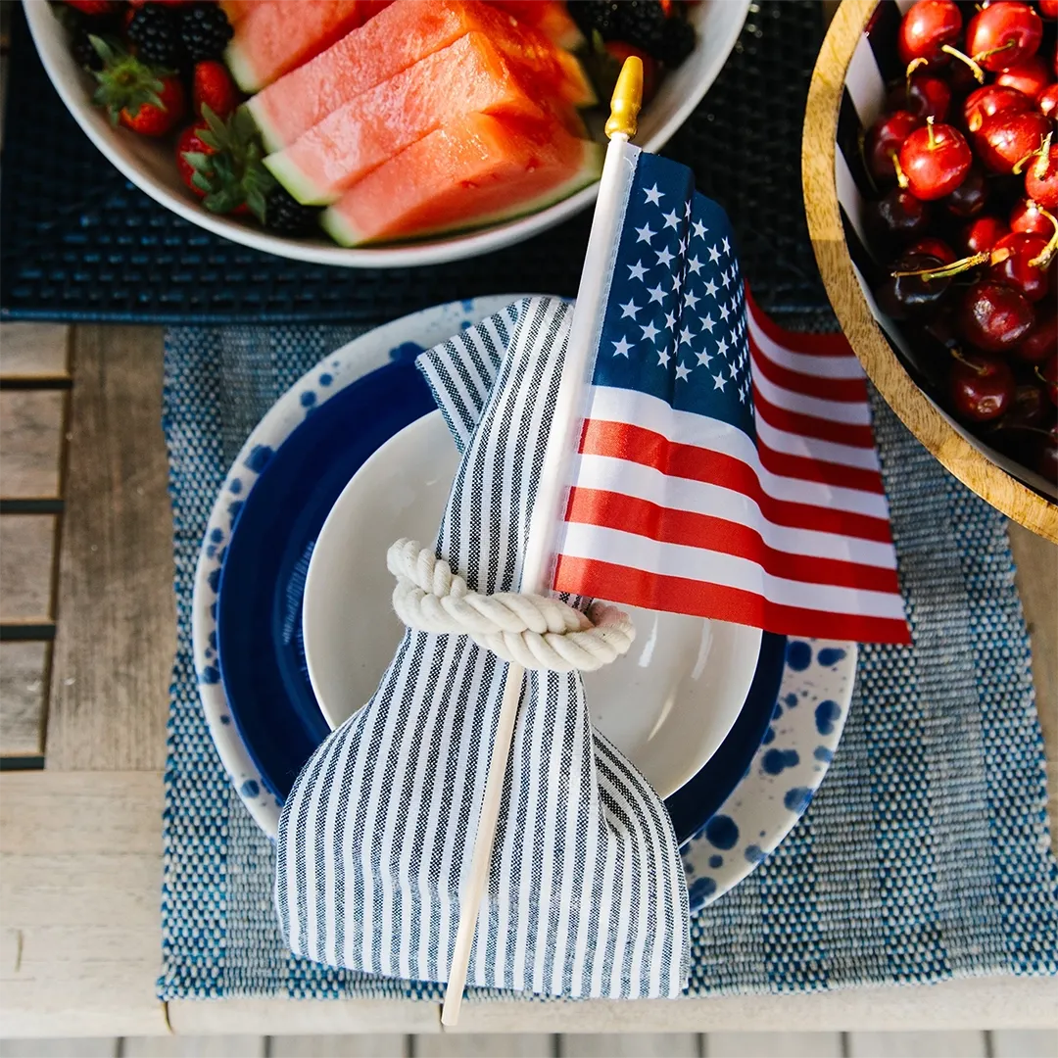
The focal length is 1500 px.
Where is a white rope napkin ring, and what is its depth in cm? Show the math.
Location: (504, 616)
Edge pixels: (391, 571), (625, 651)
Span in pixels = sqrt((625 - 391)**2 + (651 - 571)**2) = 247 px
Actual span ~ 8.9 cm
Distance = focal length * actual span / span in pixels = 1500 * 8.9 / 247 = 54.0 cm
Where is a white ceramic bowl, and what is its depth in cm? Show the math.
Location: (622, 695)
Edge pixels: (317, 539), (733, 723)
Span in pixels = sqrt((733 - 317)**2 + (723 - 539)**2) = 455 px
Actual span ~ 19.2 cm
Distance = focal length * actual span / span in pixels = 1500 * 19.2 / 455 = 63.3 cm
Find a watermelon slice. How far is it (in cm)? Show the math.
Location: (402, 118)
Edge pixels: (275, 176), (510, 65)
Span in pixels = sqrt((510 - 275)**2 + (176 - 65)**2) = 260 px
Actual span ~ 10.7 cm
Distance = focal length * actual span / span in pixels = 1500 * 10.7 / 260 = 61.7 cm
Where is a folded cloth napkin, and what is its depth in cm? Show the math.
Location: (439, 748)
Edge pixels: (481, 325), (487, 986)
Span in pixels = sqrt((487 - 481)**2 + (986 - 325)**2) = 661 px
Actual span ~ 25.1 cm
Distance = focal length * actual span / span in pixels = 1500 * 25.1 / 661 = 57.0 cm
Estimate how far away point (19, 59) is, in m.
0.686
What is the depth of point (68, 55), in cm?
63.1
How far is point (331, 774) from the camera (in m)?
0.566
